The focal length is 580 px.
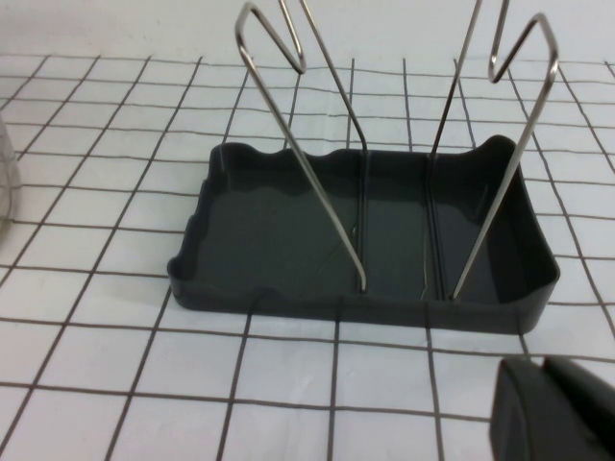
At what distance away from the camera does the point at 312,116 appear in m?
0.50

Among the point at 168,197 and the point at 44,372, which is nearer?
the point at 44,372

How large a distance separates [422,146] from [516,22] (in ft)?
0.63

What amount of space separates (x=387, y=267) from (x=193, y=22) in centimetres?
34.5

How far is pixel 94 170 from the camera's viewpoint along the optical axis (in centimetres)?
43.6

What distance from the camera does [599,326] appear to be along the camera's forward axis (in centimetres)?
33.4

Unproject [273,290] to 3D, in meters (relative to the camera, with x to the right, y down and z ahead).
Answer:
(-0.018, 0.026, 0.318)

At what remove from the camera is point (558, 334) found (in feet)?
1.08

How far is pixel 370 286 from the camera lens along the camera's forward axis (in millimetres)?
351

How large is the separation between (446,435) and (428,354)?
47 mm

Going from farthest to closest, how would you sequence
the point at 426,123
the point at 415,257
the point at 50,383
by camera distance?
the point at 426,123 > the point at 415,257 > the point at 50,383

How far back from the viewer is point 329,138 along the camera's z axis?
478 mm

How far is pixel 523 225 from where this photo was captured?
36.7 centimetres

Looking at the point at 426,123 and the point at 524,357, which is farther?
the point at 426,123

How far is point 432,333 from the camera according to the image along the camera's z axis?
32.4 cm

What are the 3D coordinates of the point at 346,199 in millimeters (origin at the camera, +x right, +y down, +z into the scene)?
(29, -31, 414)

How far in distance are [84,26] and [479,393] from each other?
1.632ft

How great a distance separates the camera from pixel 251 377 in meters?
0.30

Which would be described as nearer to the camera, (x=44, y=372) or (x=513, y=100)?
(x=44, y=372)

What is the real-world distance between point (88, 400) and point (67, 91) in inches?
13.23

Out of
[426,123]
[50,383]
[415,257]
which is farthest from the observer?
[426,123]

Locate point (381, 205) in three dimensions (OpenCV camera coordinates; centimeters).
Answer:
(5.3, -2.7, 41.0)

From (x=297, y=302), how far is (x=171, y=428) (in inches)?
3.57
